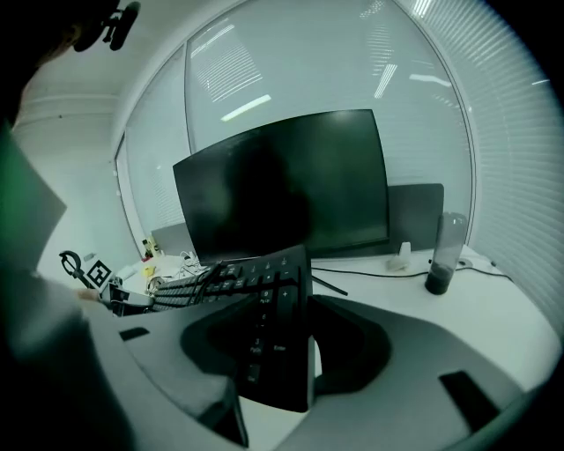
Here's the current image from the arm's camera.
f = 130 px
Can you tell how far the keyboard at (x=265, y=327) is from the camera? Approx. 8 centimeters.
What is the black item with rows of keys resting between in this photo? The gripper's jaws
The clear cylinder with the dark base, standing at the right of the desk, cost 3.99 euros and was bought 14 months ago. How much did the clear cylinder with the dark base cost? 3.99 euros
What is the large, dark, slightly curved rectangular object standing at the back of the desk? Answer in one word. Monitor
So how far away from us is the spot at (x=184, y=186) in this picture? Approx. 36 centimeters.
If I drew a straight line from the keyboard at (x=265, y=327) to the spot at (x=223, y=150), how long would it be? Approx. 39 centimeters.
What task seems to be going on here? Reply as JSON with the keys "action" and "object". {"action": "pick up or move", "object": "keyboard"}
